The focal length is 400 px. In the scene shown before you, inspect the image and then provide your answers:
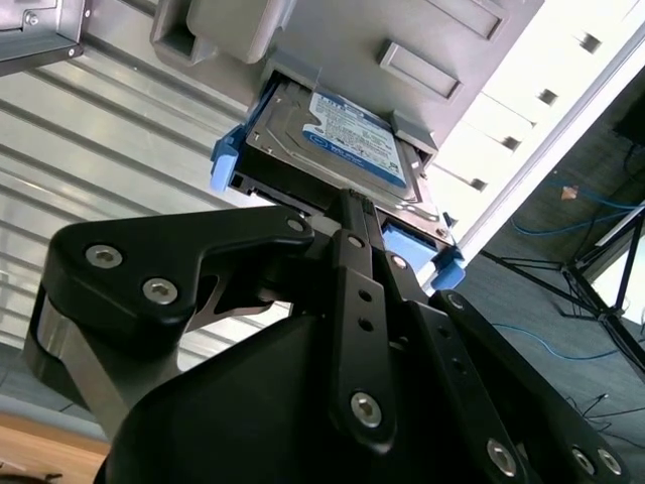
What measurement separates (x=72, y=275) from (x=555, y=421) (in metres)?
0.097

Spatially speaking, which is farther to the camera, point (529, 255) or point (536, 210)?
point (529, 255)

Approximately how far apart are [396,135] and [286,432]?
0.231 metres

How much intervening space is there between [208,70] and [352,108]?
0.108 meters

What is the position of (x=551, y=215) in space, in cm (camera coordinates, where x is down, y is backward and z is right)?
(-7.6, -123.7, 72.0)

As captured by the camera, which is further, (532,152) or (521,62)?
(532,152)

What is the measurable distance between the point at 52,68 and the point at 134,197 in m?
0.111

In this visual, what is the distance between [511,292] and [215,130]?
1362 mm

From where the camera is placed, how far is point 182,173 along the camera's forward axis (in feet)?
1.094

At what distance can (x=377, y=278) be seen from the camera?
118mm

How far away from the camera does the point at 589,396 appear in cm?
169.0

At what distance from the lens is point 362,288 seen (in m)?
0.094

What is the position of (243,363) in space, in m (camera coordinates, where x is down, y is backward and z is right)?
(0.022, -0.070, -0.014)

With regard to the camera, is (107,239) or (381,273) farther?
(381,273)

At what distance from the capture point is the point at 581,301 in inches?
42.44

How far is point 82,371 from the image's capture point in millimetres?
72

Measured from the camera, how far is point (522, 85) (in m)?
0.284

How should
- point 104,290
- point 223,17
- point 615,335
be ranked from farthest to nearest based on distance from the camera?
point 615,335 > point 223,17 > point 104,290

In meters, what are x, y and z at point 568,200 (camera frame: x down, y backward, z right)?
(-0.120, -1.206, 0.755)

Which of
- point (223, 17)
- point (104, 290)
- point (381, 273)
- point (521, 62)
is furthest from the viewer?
point (521, 62)

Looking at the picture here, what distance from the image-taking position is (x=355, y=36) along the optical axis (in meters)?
0.265

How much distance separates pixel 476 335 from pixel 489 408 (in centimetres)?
3.2

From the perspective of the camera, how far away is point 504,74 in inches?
11.04
